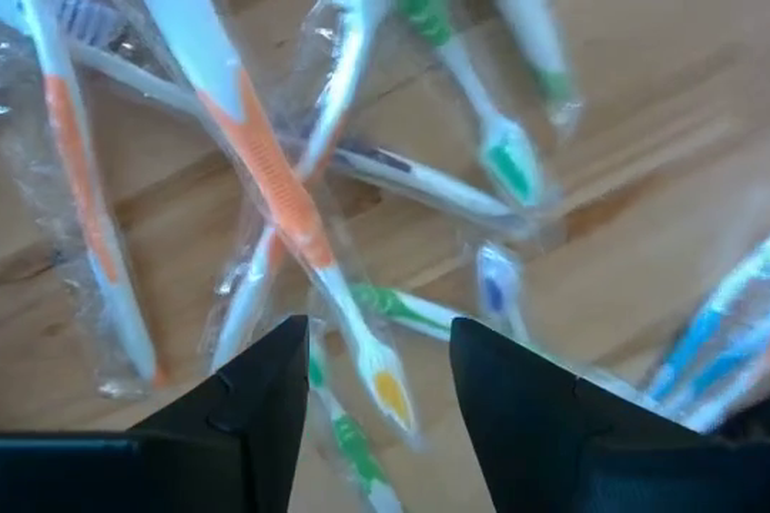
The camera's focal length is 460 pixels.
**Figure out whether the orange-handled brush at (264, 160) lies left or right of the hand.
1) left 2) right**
1

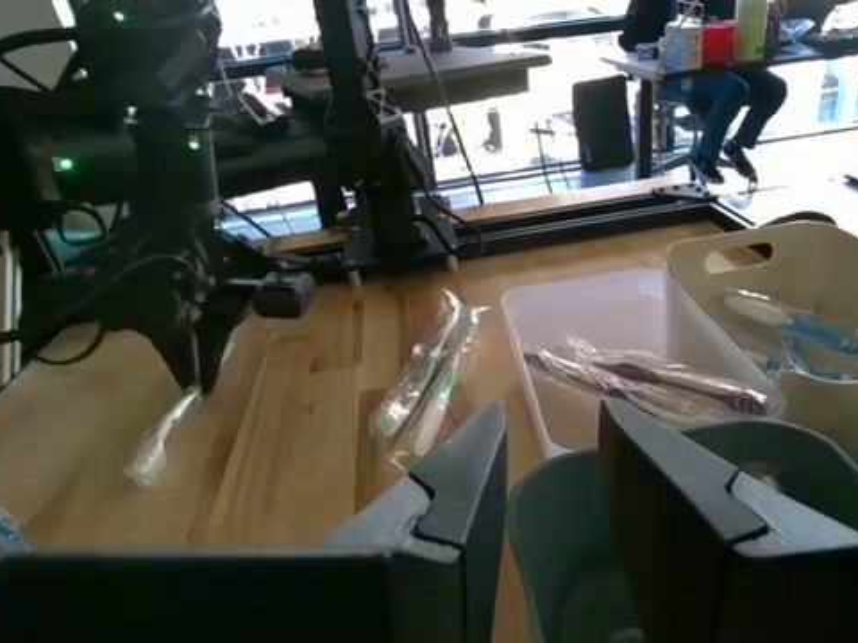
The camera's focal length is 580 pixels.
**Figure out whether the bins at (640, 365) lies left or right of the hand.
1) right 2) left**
1

